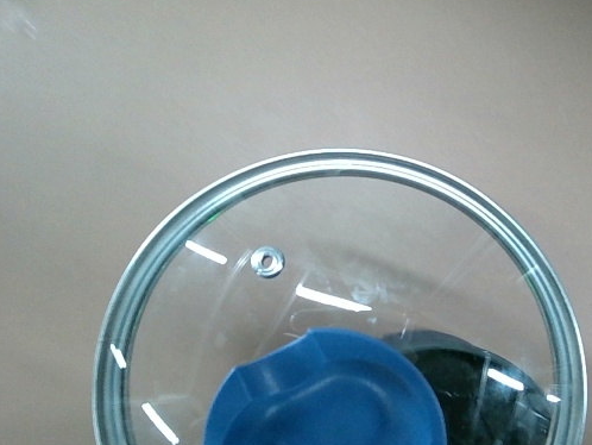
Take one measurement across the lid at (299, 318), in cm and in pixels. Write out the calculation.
Physical size ≈ 17.1 cm
Edge pixels: (106, 313), (575, 326)
Size in pixels = √((575 − 106)² + (326 − 313)²) = 469 px
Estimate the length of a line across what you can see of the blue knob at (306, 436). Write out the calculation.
Physical size ≈ 6.0 cm
Edge pixels: (205, 436), (445, 436)
Size in pixels = 445 − 205 = 240 px
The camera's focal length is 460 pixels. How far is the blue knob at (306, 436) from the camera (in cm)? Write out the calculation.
Distance = focal length × physical size ÷ size in pixels = 460 × 6.0 ÷ 240 = 11.5 cm
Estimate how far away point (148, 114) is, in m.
0.354
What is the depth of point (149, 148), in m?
0.354
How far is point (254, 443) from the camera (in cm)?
11.5
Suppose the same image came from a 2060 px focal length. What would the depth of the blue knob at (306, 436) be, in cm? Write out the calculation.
Distance = focal length × physical size ÷ size in pixels = 2060 × 6.0 ÷ 240 = 51.5 cm
